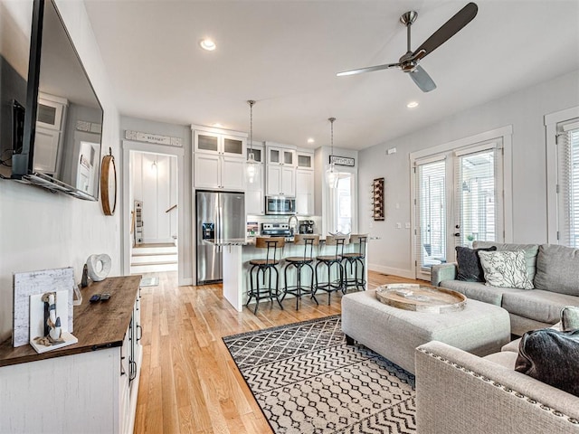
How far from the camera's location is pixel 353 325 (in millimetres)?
2389

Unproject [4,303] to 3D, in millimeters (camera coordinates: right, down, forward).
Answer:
(-1137, 345, 1075)

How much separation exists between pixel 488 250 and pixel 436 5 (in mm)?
2554

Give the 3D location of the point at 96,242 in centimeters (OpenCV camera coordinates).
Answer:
(-194, 26, 271)

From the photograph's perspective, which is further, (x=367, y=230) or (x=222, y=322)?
(x=367, y=230)

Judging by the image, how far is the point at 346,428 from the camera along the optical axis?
60.2 inches

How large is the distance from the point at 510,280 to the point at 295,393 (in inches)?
99.9

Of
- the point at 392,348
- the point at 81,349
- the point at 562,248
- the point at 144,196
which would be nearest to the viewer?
the point at 81,349

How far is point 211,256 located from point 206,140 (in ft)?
7.19

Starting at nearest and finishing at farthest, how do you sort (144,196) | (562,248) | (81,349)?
1. (81,349)
2. (562,248)
3. (144,196)

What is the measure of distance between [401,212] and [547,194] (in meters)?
2.40

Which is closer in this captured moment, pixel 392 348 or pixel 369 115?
pixel 392 348

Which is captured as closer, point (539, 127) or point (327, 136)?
point (539, 127)

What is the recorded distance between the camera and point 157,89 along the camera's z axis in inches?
141

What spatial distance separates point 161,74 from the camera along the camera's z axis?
10.7ft

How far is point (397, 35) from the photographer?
8.38ft

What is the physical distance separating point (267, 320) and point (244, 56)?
2956 mm

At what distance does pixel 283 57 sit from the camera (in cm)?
287

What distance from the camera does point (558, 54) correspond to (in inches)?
115

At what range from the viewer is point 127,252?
4547mm

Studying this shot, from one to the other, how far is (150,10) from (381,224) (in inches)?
213

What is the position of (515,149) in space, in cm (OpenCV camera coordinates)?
(319, -95, 380)

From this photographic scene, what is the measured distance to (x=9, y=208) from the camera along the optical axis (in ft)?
3.66
